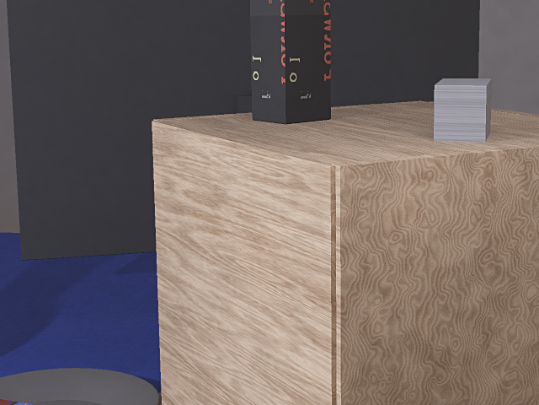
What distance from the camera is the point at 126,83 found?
4.319ft

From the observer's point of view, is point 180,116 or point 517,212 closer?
point 517,212

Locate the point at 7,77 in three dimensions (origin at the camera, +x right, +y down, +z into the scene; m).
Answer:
(-1.116, -0.532, 4.678)

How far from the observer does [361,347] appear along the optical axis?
2.176 ft

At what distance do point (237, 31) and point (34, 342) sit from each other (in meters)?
0.44

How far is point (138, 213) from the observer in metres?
1.35

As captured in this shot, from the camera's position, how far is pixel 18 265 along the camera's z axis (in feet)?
5.51

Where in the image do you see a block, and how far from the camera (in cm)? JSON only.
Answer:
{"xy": [462, 110], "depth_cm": 73.0}

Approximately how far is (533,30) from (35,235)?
257.7 cm

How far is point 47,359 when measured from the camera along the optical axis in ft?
4.06

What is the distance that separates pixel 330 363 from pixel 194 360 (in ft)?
0.72

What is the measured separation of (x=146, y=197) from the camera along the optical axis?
4.417ft

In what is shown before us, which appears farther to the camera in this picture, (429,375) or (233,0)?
(233,0)

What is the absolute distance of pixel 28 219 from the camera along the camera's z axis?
4.333ft

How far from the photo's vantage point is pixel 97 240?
1343 millimetres

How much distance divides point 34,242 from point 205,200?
57.3cm

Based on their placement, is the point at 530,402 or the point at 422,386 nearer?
the point at 422,386

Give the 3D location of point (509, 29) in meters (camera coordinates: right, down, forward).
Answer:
(0.789, -0.565, 3.607)
